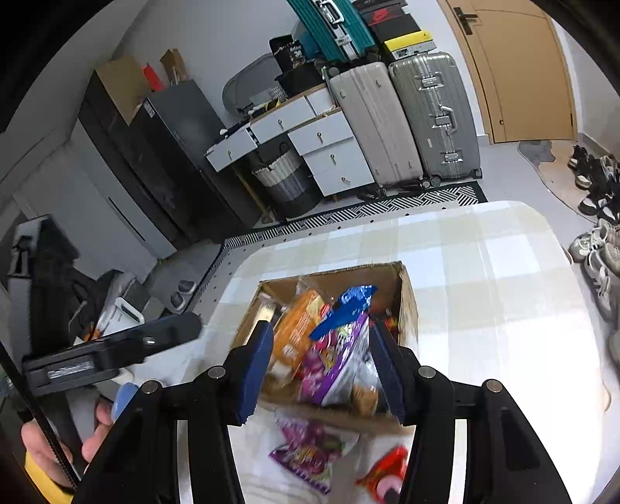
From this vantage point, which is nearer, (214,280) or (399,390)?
(399,390)

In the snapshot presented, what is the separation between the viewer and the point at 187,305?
61.62 inches

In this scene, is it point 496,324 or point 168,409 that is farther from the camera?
point 496,324

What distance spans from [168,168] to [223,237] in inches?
31.66

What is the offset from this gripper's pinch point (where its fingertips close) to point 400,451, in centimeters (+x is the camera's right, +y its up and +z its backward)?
(7.6, -14.1, -4.2)

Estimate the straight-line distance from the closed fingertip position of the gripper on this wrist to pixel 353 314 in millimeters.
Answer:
88

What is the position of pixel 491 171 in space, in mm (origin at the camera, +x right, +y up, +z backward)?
(1035, 587, -1089)

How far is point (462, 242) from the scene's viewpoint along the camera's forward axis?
0.317 m

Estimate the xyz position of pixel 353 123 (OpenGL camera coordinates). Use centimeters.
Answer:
(17.3, 76.4, -108.2)

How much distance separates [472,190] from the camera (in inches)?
41.35

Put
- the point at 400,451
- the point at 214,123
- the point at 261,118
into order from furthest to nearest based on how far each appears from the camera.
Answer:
the point at 214,123 > the point at 261,118 > the point at 400,451

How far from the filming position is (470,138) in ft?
2.991

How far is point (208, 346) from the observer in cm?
40.5

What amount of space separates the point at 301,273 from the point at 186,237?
2.281 m

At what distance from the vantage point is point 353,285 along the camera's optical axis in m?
0.258

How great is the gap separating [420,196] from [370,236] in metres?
0.972

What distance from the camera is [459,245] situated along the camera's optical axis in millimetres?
315

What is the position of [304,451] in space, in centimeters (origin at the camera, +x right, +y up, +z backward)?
(-1.7, -18.5, -18.9)

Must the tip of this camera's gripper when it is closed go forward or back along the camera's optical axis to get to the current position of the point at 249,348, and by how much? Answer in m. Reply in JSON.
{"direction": "back", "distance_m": 0.038}

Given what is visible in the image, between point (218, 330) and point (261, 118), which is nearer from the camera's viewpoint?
point (218, 330)

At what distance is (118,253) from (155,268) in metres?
0.588

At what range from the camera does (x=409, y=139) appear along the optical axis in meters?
1.058

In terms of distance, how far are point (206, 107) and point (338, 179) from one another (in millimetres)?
1256

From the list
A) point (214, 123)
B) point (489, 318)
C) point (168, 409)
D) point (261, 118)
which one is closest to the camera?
point (168, 409)

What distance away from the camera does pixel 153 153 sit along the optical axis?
140.2 centimetres

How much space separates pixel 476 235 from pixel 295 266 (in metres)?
0.326

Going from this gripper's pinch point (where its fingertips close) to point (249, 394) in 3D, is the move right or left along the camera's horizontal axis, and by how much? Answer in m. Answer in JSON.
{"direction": "left", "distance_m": 0.026}
